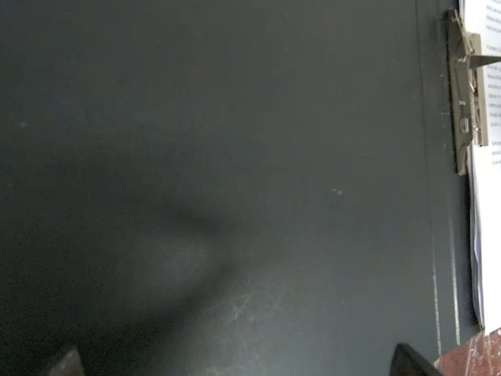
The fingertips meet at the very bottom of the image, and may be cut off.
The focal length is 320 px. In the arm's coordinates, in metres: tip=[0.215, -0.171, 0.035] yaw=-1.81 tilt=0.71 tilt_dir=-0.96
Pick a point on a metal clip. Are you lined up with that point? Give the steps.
Metal clip: pixel (462, 98)
Where the gripper would land, going straight down: (195, 333)
Error right in the picture ≈ 0.184 m
Error up in the picture ≈ 0.108 m
Picture right, in the arm's axes = (cos(yaw), sin(yaw)) = (cos(-1.81), sin(-1.81)) = (-0.237, -0.972)
Picture up, in the arm's axes = (-sin(yaw), cos(yaw)) = (0.972, -0.237)
Move = error right × picture right + error up × picture up = 0.184 × (-0.237, -0.972) + 0.108 × (0.972, -0.237) = (0.061, -0.204) m
Target = tip + move = (0.215, -0.171) + (0.061, -0.204) = (0.276, -0.375) m
Length of the move = √(0.061² + (-0.204)²) = 0.213 m
Lined up (within 0.02 m)? 0.213 ≥ 0.02, so no
